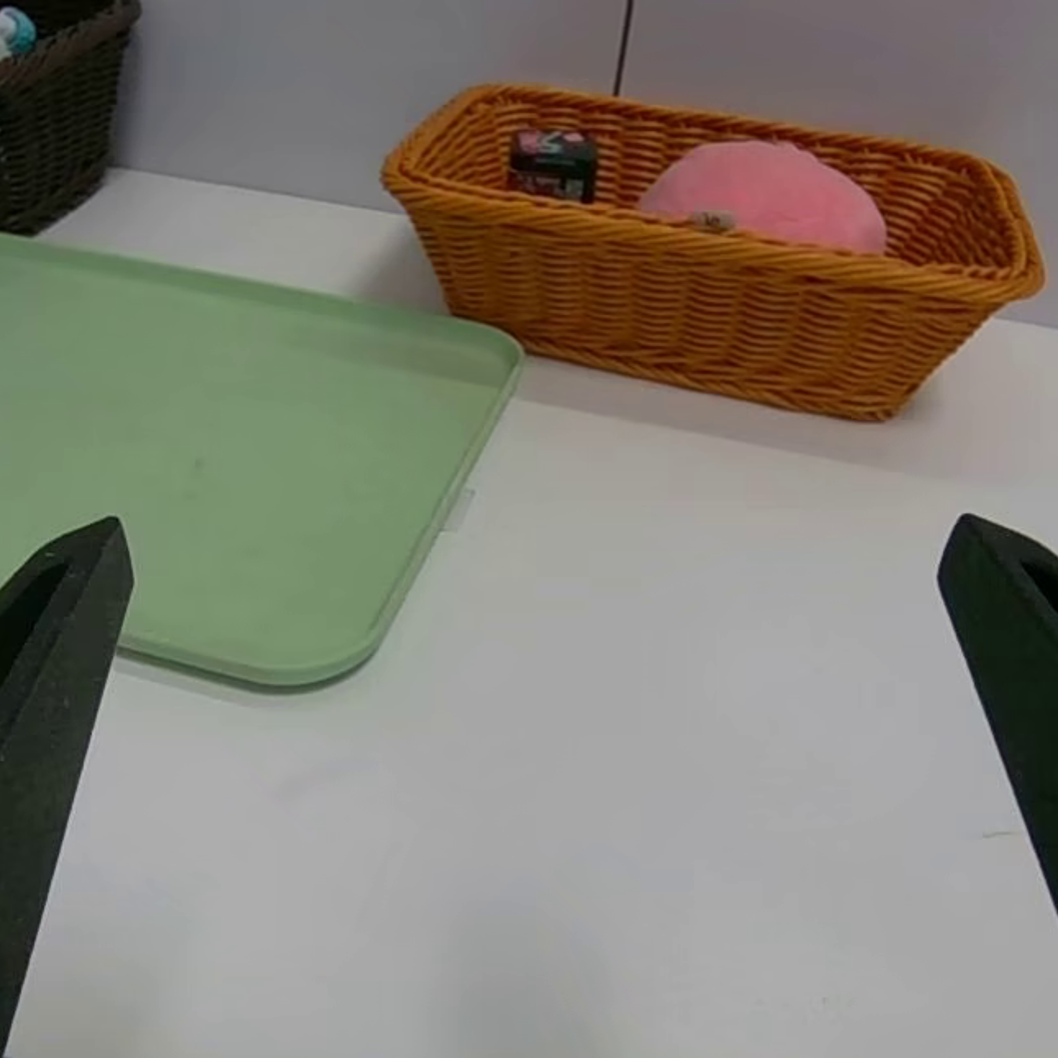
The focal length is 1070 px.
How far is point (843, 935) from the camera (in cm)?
28.1
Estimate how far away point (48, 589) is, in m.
0.111
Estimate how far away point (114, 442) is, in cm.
44.8
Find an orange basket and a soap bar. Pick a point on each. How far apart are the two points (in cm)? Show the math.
Orange basket: at (734, 314), depth: about 47.7 cm
Soap bar: at (551, 153), depth: about 48.8 cm
Gap in the image plane: about 11.1 cm
Depth gap = 48.8 - 47.7 = 1.1 cm
Total distance = sqrt(gap in the image plane^2 + depth gap^2) = sqrt(11.1^2 + 1.1^2) = 11.2 cm
